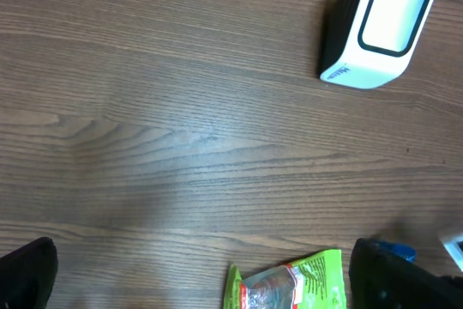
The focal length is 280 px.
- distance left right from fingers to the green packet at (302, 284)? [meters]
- right by 0.13 meters
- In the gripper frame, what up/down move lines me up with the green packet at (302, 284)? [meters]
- down by 0.23 meters
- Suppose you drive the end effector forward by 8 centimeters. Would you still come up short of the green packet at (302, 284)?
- yes
